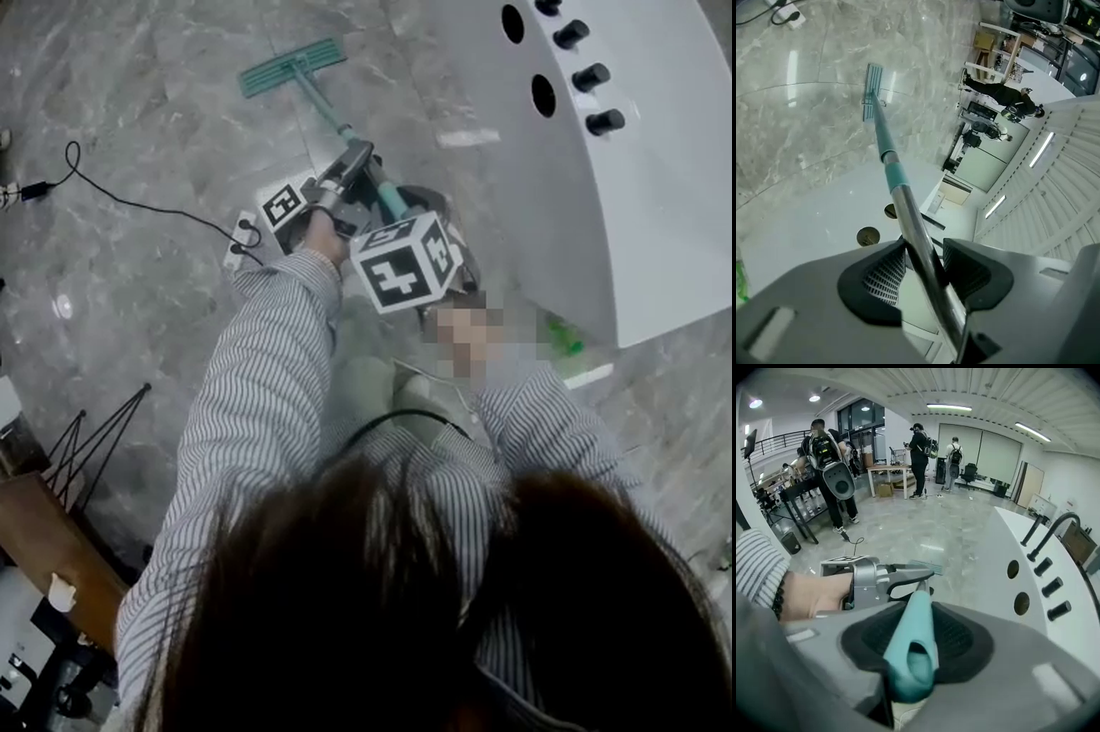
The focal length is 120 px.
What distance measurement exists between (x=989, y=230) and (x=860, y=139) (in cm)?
476.0

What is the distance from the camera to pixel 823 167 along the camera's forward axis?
22.46 inches

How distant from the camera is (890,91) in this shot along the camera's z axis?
69.7cm

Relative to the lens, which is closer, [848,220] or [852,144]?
[848,220]

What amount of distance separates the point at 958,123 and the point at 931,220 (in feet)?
11.866

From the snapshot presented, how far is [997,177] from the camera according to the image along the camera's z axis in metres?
4.646

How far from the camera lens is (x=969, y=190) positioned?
203.78 inches

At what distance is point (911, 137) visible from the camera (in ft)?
4.366

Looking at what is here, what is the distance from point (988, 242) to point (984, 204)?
2330 millimetres

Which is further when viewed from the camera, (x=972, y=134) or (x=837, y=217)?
(x=972, y=134)

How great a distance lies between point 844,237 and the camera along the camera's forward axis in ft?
1.448

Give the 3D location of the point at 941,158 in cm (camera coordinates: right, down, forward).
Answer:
(79.0, -80.1, 384.3)

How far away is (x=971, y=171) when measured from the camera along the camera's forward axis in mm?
5108

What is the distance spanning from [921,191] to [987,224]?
432.1cm

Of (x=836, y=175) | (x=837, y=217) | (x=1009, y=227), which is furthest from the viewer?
(x=1009, y=227)

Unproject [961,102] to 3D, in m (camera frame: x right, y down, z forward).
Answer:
(1.030, -1.950, 2.405)

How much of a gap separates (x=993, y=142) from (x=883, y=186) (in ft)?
16.502

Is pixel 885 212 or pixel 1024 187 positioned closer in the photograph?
pixel 885 212

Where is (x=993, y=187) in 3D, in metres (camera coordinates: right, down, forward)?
(3.426, 0.248, 4.713)

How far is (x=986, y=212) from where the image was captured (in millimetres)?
4593

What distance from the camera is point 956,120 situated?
2.932 meters

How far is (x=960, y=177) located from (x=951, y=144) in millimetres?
1937

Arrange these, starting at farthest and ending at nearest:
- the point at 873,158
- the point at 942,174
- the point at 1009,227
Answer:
the point at 1009,227 → the point at 942,174 → the point at 873,158
